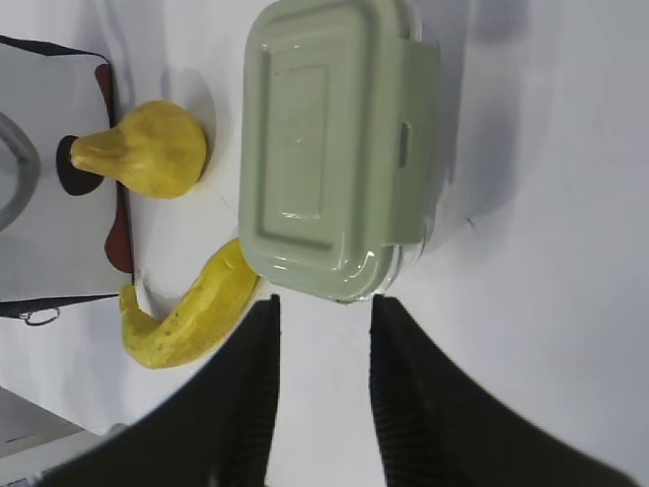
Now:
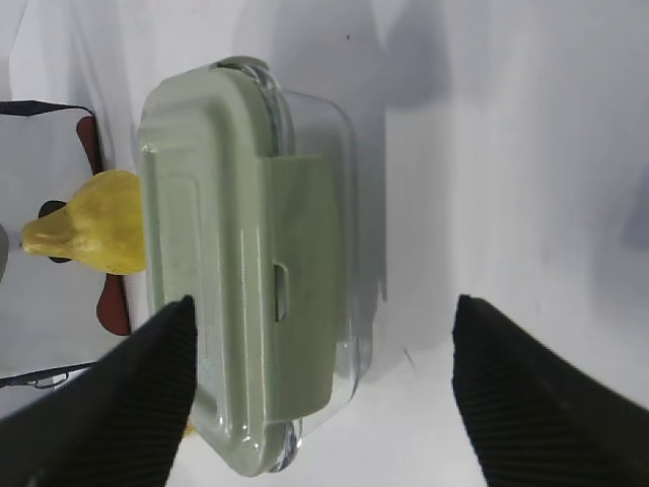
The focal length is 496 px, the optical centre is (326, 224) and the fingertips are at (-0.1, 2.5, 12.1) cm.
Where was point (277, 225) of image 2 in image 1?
[409, 92]
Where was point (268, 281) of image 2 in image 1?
[397, 135]
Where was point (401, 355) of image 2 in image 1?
[463, 223]
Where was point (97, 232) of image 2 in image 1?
[150, 151]
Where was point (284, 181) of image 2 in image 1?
[416, 59]
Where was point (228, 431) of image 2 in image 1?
[341, 265]
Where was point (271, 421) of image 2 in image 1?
[387, 244]
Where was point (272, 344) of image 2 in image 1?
[394, 184]
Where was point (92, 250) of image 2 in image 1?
[142, 167]
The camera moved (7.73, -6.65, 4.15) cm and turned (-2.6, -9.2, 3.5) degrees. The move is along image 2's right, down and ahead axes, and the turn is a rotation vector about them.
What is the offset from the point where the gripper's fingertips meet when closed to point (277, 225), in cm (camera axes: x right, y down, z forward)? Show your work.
Match in image 1: (409, 92)
Lens distortion: small
With the camera's turn undone = (409, 92) rotated by (2.6, 9.2, -3.5) degrees = (486, 54)
Shift in x = 486 - 277 = 209 px
Pixels from centre = 486 - 326 = 160 px
Depth = (focal length · move right - pixels from centre · move ahead) / shift = (496 · 7.73 - 160 · 4.15) / 209 = (3834.08 - 664) / 209 = 3170.08 / 209 = 15.2 cm
Right of the camera = (x - centre x) · depth / focal length = (277 - 326) · 15.2 / 496 = -1.5 cm
Down from the camera = (y - centre y) · depth / focal length = (225 - 224) · 15.2 / 496 = 0.0 cm
Offset = (right, down, depth) - fingertips = (-1.5, 0.0, 15.2) - (-0.1, 2.5, 12.1) = (-1.4, -2.5, 3.1) cm
Would closing now pinch that exact spot? no
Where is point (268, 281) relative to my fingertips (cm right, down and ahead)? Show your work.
Match in image 1: (397, 135)
Lens distortion: small
With the camera's turn undone = (397, 135) rotated by (2.6, 9.2, -3.5) degrees = (475, 101)
Shift in x = 475 - 268 = 207 px
Pixels from centre = 475 - 326 = 149 px
Depth = (focal length · move right - pixels from centre · move ahead) / shift = (496 · 7.73 - 149 · 4.15) / 207 = (3834.08 - 618.35) / 207 = 3215.73 / 207 = 15.5 cm
Right of the camera = (x - centre x) · depth / focal length = (268 - 326) · 15.5 / 496 = -1.8 cm
Down from the camera = (y - centre y) · depth / focal length = (281 - 224) · 15.5 / 496 = 1.8 cm
Offset = (right, down, depth) - fingertips = (-1.8, 1.8, 15.5) - (-0.1, 2.5, 12.1) = (-1.7, -0.7, 3.4) cm
Would closing now pinch that exact spot? no
